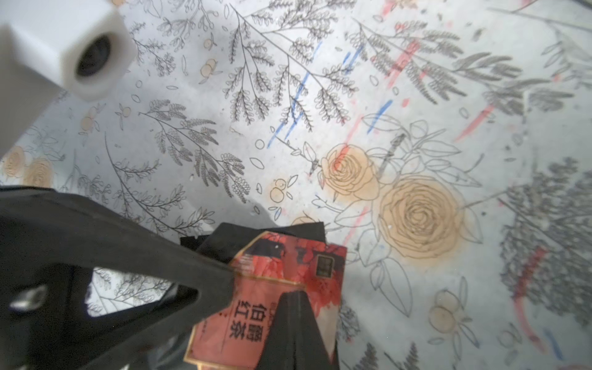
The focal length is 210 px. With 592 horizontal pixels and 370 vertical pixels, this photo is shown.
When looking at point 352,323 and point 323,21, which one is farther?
point 323,21

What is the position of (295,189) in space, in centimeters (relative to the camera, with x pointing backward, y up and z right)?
(-12.1, -0.3, 0.2)

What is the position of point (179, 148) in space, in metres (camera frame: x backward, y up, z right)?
(-0.145, 0.024, -0.079)

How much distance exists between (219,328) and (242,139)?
98mm

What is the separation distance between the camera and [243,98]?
138 millimetres

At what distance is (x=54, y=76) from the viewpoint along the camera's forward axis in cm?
7.2

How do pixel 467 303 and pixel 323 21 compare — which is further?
pixel 323 21

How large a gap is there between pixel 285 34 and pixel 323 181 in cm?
9.6

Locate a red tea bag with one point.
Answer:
(288, 281)

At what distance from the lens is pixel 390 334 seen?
9.9cm

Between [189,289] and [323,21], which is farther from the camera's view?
[323,21]

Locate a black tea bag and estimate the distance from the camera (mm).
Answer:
[289,230], 117 mm

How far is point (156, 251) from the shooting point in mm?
80

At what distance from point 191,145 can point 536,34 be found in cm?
20.0

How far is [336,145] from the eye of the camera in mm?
119

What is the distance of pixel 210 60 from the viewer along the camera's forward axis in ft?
0.49

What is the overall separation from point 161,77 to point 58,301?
5.73 inches

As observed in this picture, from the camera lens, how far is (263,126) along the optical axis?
132 mm

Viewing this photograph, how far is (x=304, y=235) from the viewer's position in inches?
4.51
